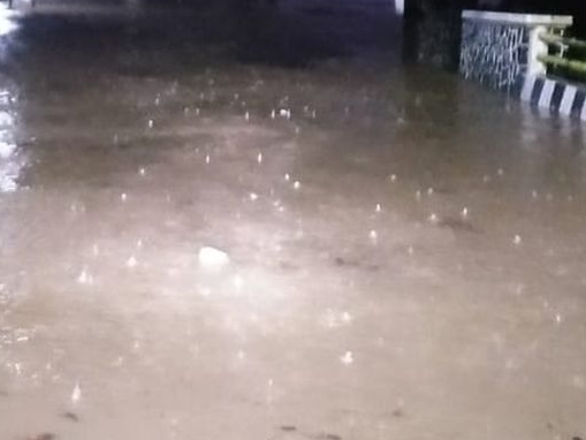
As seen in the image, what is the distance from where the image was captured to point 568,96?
14.7 m

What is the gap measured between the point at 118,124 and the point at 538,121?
419cm

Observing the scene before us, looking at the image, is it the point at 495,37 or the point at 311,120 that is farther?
the point at 495,37

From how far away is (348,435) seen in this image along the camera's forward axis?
525 cm

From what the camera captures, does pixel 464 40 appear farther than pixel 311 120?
Yes

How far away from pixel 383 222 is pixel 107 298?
253 cm

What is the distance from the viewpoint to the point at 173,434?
5204 mm

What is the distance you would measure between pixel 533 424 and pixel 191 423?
4.23 ft

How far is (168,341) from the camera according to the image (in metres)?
6.33

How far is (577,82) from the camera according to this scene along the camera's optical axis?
50.7 ft

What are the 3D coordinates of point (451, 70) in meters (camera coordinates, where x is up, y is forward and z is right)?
(2.08, 19.69, 2.21)

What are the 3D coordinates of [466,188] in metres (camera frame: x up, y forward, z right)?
(0.23, 10.32, 1.26)

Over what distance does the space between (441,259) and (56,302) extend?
2313 millimetres

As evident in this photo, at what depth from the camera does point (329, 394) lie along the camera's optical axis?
569cm

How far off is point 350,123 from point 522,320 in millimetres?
7113

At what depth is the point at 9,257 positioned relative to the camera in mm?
7806

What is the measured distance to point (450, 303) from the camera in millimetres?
7116

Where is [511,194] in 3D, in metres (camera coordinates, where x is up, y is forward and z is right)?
(0.19, 10.13, 1.55)

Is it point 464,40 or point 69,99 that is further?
point 464,40

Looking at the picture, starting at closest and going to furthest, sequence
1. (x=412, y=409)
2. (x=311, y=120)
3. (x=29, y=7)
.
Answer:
(x=412, y=409) → (x=311, y=120) → (x=29, y=7)

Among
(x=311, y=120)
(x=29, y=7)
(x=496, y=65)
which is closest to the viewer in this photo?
(x=311, y=120)

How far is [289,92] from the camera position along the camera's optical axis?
1645cm

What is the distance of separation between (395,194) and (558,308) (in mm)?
3034
